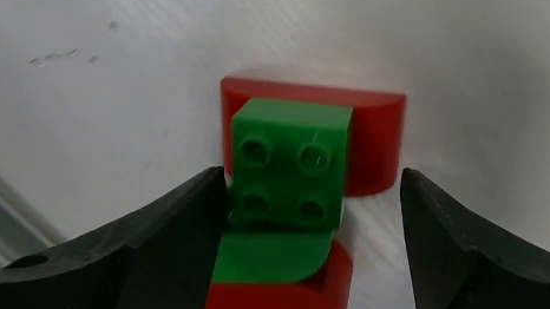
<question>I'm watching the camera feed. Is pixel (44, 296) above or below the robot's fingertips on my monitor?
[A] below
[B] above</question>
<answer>[A] below</answer>
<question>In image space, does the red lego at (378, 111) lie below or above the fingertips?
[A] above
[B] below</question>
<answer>[A] above</answer>
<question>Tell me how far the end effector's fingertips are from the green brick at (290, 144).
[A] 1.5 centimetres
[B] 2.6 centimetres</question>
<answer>[B] 2.6 centimetres</answer>
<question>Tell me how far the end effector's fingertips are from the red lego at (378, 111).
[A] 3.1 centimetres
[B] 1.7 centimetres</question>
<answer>[A] 3.1 centimetres</answer>
